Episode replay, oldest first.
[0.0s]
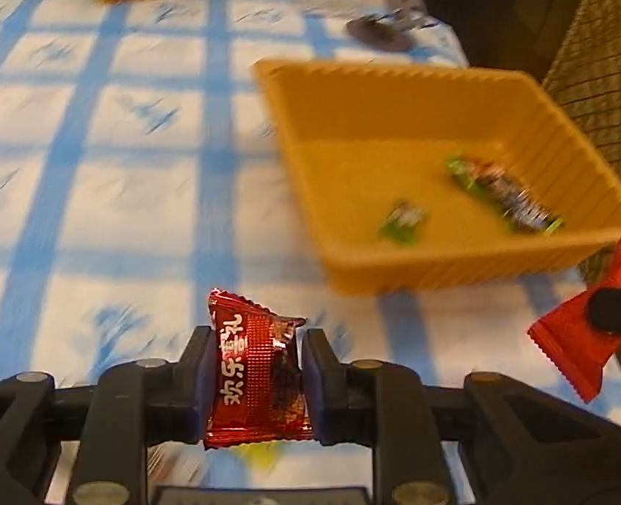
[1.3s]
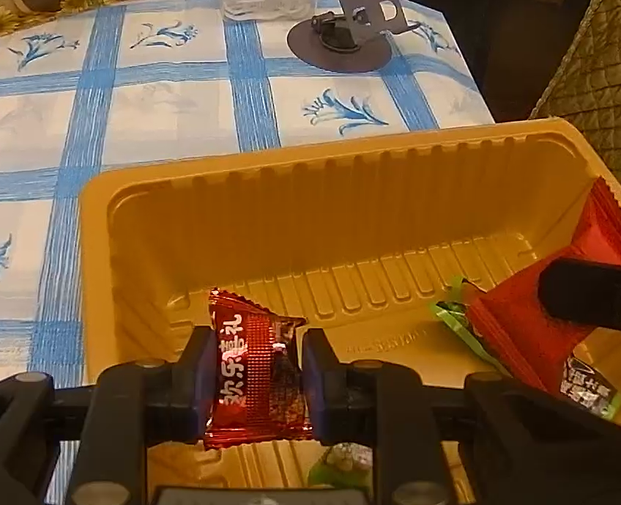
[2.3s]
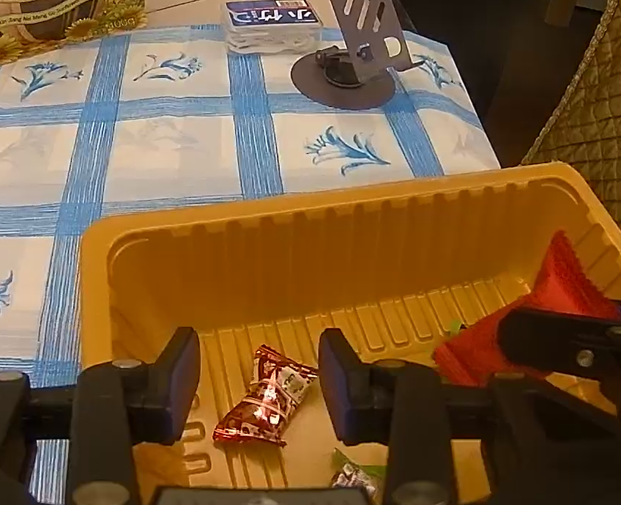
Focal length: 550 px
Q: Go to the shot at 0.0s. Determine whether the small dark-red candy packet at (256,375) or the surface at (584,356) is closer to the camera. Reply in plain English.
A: In the depth comparison of the small dark-red candy packet at (256,375) and the surface at (584,356), the closer one is the small dark-red candy packet at (256,375).
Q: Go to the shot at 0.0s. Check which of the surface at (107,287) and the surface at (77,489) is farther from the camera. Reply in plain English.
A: Given the surface at (107,287) and the surface at (77,489), the farther one from the lens is the surface at (107,287).
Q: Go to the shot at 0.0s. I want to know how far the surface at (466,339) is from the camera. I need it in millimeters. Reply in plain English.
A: The camera depth at the surface at (466,339) is 352 mm.
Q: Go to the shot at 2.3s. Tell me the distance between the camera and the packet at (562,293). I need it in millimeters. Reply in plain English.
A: The packet at (562,293) lies at roughly 179 mm from the camera.
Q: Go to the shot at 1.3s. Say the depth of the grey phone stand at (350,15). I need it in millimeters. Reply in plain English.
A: The camera is separated from the grey phone stand at (350,15) by 381 mm.
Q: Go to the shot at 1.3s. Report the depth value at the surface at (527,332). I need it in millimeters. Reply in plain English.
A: The surface at (527,332) appears at a camera distance of 183 mm.
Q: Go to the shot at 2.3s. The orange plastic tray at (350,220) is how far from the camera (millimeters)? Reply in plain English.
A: The orange plastic tray at (350,220) appears at a camera distance of 269 mm.
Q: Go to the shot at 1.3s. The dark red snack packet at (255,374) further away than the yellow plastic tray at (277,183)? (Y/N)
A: N
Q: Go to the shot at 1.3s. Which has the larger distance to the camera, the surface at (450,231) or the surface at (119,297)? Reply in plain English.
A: Of the surface at (450,231) and the surface at (119,297), the more distant from the viewpoint is the surface at (450,231).
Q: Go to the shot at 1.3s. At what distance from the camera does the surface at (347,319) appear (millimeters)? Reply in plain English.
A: Relative to the camera, the surface at (347,319) sits at a depth of 283 mm.
